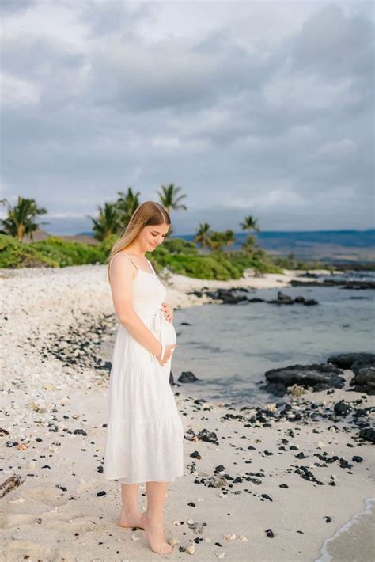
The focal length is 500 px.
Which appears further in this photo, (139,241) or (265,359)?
(265,359)

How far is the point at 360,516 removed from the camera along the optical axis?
4.75 m

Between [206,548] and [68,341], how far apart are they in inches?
468

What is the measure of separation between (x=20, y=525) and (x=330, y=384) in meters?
8.55

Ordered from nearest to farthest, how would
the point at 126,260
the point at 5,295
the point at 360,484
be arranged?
the point at 126,260
the point at 360,484
the point at 5,295

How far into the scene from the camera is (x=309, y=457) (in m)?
6.64

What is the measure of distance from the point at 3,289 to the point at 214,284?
30806 millimetres

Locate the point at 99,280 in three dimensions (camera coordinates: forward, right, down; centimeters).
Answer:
(2678, -470, -2)

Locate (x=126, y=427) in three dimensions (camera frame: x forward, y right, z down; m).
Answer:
(3.76, -0.45, 1.10)

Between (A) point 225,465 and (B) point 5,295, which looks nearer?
(A) point 225,465

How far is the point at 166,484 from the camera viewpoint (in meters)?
3.76

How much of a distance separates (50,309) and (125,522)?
16127 millimetres

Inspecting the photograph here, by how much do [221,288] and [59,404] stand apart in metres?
38.6

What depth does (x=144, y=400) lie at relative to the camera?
3689 mm

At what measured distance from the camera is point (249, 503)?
15.7 feet

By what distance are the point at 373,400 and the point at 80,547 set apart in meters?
7.37

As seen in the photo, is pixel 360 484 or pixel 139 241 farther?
pixel 360 484

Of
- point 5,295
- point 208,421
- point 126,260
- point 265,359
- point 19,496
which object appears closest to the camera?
point 126,260

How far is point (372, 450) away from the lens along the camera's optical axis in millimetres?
7023

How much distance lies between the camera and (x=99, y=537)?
12.8ft

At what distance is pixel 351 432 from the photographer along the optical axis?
26.1 ft

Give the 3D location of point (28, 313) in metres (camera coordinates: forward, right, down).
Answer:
(17.62, -5.59, 1.15)

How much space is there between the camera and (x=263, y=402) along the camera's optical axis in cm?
1031
